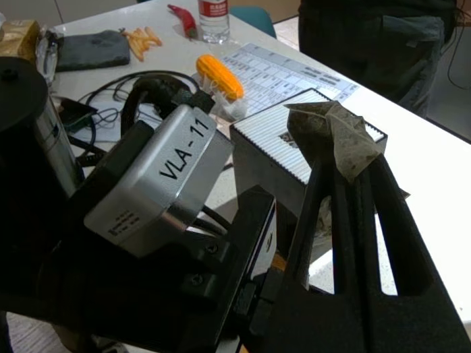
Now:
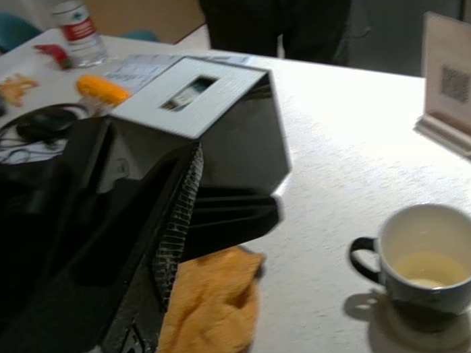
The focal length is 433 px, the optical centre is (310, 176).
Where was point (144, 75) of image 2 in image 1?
[257, 69]
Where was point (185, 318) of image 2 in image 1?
hidden
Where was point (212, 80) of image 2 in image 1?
hidden
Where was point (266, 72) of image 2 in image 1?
[384, 135]
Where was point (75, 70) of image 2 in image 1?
[197, 41]
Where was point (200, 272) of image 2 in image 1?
hidden
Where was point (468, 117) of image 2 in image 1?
out of view
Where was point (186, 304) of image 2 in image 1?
hidden
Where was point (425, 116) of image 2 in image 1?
out of view
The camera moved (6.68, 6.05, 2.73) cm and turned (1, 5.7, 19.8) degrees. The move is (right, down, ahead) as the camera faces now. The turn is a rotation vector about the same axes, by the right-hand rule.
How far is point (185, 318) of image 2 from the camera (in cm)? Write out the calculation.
Same point in image 1: hidden, so can't triangulate
Estimated depth ~ 42.6 cm
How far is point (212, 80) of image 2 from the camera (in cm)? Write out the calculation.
Same point in image 1: hidden, so can't triangulate
Estimated depth ~ 49.8 cm
